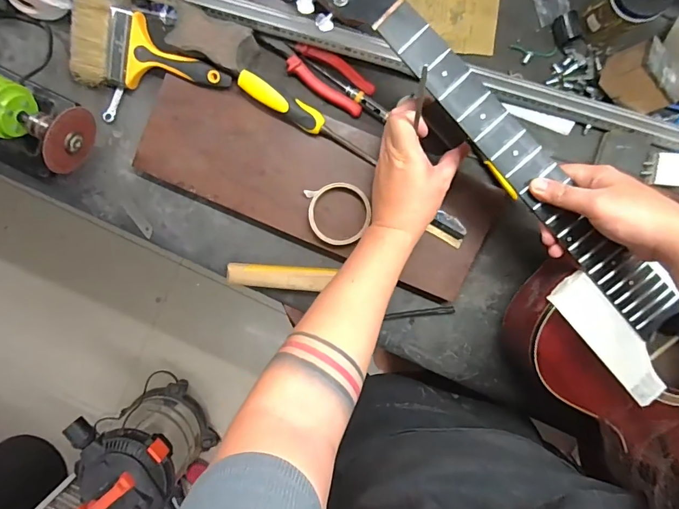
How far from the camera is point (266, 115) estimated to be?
22.64 inches

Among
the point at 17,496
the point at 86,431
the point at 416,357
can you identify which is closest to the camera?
the point at 416,357

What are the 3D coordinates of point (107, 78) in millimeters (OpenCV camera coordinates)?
(-335, -254, 580)

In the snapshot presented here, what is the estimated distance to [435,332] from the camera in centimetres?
63.7

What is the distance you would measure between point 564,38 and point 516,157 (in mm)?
249

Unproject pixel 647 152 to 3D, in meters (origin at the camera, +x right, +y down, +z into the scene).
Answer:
(0.423, -0.141, 0.605)

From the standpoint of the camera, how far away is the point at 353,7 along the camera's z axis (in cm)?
46.8

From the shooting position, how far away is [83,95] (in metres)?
0.62

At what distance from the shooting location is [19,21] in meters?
0.59

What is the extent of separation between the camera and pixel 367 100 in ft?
1.95

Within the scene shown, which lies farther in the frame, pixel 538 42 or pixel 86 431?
pixel 86 431

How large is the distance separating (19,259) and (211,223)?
1353 millimetres

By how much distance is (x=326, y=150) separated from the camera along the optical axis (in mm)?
602

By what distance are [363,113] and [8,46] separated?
21.58 inches

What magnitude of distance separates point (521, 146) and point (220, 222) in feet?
1.35

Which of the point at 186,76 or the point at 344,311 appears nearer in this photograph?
the point at 344,311

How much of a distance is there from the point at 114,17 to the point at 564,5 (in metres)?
0.62

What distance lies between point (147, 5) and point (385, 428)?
2.281 ft

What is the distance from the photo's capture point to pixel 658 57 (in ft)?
1.72

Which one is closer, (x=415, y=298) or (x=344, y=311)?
(x=344, y=311)

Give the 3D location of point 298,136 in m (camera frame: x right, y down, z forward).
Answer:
(-0.058, -0.168, 0.587)

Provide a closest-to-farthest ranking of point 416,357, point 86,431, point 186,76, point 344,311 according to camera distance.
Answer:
point 344,311 → point 186,76 → point 416,357 → point 86,431

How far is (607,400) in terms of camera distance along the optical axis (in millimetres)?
513
